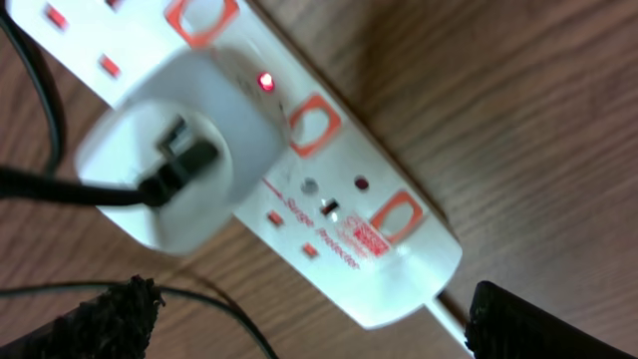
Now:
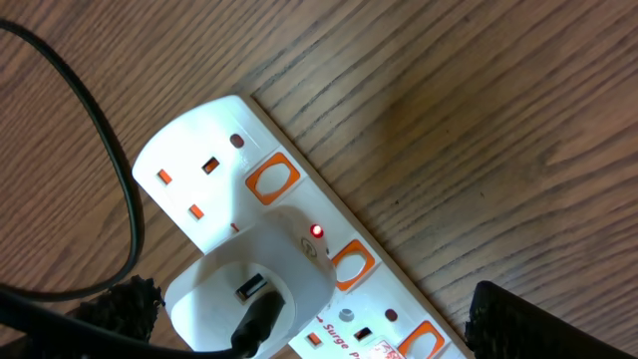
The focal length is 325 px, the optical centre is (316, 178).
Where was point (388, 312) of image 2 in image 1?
[358, 181]
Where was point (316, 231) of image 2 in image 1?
[265, 82]
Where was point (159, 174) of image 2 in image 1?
[47, 12]
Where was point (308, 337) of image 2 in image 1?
[268, 216]
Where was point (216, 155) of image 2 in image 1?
out of view
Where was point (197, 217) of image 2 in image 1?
[113, 75]
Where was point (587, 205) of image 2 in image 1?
[600, 42]
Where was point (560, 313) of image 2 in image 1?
[550, 179]
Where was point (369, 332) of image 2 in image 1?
[336, 205]
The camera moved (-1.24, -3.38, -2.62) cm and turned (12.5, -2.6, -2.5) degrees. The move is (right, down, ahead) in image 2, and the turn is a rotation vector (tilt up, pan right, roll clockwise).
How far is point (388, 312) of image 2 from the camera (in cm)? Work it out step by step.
Same point in image 1: (358, 181)
Lens distortion: small
With the camera's turn undone = (358, 181) rotated by (-12.5, 2.6, 2.5) degrees = (373, 256)
Parallax in y = 256 - 312 = -56 px
Pixels from centre = 256 - 178 = 78 px
Depth = (focal length · move down - pixels from centre · move ahead) / parallax = (325 · (-3.38) - 78 · (-2.62)) / (-56) = (-1098.5 - (-204.36)) / (-56) = -894.14 / (-56) = 16.0 cm
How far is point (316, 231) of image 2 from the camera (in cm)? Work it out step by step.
Same point in image 1: (265, 82)
Lens distortion: small
With the camera's turn undone = (265, 82) rotated by (-12.5, 2.6, 2.5) degrees = (284, 154)
Parallax in y = 154 - 231 = -77 px
Pixels from centre = 154 - 178 = -24 px
Depth = (focal length · move down - pixels from centre · move ahead) / parallax = (325 · (-3.38) - (-24) · (-2.62)) / (-77) = (-1098.5 - 62.88) / (-77) = -1161.38 / (-77) = 15.1 cm
